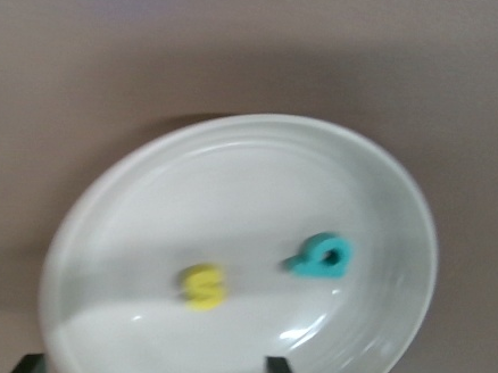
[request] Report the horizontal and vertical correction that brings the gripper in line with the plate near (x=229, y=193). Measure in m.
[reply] right 0.031m; up 0.062m
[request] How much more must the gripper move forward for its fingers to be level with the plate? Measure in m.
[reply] 0.060m
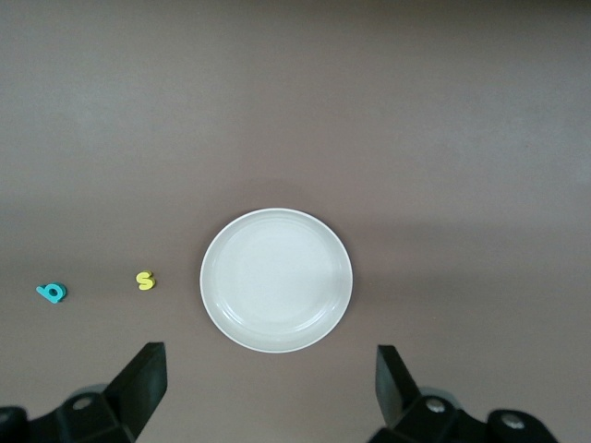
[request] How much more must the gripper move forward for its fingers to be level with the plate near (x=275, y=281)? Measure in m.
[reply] 0.317m
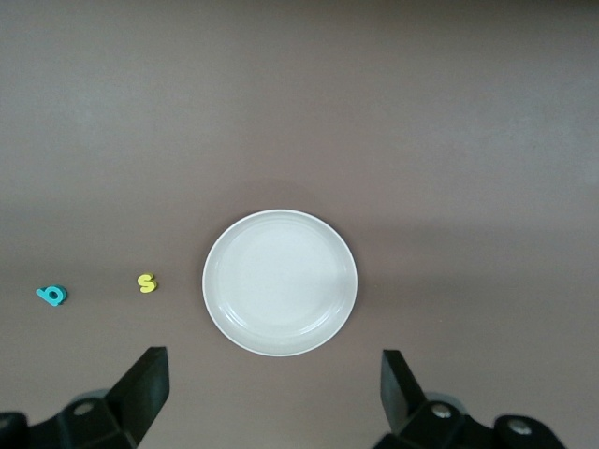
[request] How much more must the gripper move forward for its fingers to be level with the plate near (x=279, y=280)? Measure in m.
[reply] 0.316m
